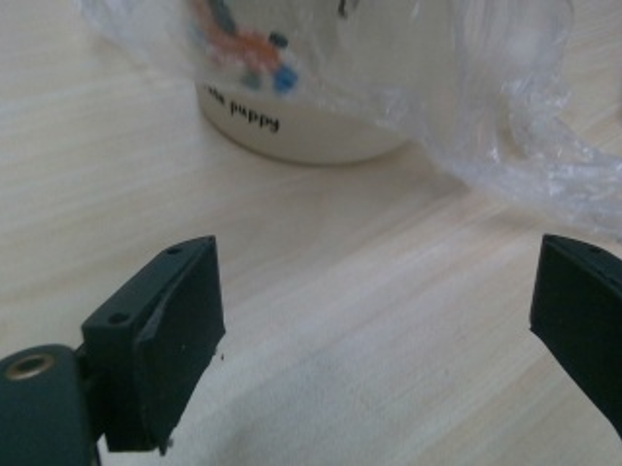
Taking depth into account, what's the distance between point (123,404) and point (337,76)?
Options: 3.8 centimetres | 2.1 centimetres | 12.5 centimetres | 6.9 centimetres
12.5 centimetres
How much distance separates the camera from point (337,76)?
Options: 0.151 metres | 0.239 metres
0.151 metres
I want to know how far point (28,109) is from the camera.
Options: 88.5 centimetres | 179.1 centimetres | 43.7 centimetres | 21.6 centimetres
21.6 centimetres
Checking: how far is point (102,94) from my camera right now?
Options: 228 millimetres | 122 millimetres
228 millimetres
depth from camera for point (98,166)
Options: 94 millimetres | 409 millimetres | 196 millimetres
196 millimetres
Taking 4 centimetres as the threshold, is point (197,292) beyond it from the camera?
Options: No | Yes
Yes
